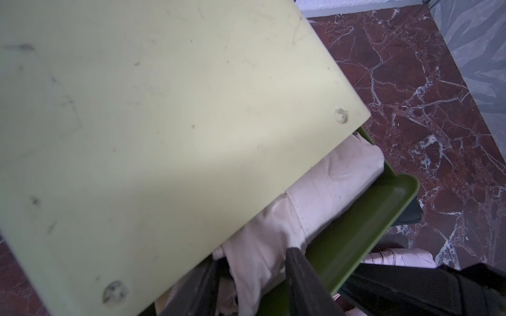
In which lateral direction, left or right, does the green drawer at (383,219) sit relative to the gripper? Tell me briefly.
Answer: My answer: right.
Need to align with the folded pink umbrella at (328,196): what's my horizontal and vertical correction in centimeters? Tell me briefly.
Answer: Slide 4.9 cm to the right and 1.6 cm up.
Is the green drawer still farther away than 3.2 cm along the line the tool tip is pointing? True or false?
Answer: False.
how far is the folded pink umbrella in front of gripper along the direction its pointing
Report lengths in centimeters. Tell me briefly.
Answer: 2.8 cm along the approach axis.
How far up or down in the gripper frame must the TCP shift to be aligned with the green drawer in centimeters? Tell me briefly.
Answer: 0.8 cm up relative to the gripper axis.
